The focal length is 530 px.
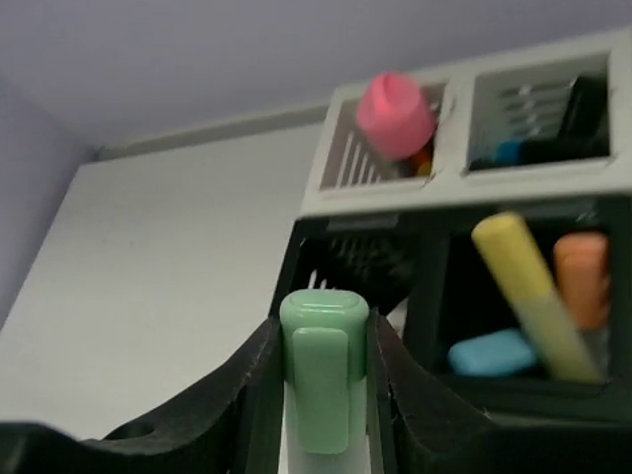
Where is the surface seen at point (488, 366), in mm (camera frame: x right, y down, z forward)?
(81, 61, 241)

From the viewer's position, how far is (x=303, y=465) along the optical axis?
0.156 m

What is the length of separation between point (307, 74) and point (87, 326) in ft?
1.197

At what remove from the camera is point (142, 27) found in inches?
22.78

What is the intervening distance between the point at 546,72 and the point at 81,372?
51.4 cm

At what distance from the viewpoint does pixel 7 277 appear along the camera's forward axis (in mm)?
706

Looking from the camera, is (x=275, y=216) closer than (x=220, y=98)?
Yes

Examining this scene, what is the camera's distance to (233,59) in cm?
58.7

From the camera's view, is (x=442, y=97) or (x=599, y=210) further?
(x=442, y=97)

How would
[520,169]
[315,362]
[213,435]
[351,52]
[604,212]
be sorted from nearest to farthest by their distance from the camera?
[213,435] < [315,362] < [604,212] < [520,169] < [351,52]

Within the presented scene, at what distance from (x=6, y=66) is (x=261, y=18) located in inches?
14.96

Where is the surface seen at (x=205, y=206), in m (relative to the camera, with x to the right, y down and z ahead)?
(-0.122, -0.033, 0.599)

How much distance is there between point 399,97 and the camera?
0.309m

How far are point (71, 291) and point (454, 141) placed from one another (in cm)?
51.6

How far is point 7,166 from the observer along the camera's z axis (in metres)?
0.718

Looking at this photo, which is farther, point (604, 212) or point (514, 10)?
point (514, 10)

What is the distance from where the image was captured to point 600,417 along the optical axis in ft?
0.641

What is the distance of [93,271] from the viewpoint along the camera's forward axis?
0.640 metres

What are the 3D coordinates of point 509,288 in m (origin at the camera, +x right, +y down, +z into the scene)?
(0.093, 0.025, 0.248)

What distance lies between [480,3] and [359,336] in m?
0.409

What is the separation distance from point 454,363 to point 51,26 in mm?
591

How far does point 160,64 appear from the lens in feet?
2.047

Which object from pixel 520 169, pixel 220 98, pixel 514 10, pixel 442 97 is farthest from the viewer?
pixel 220 98
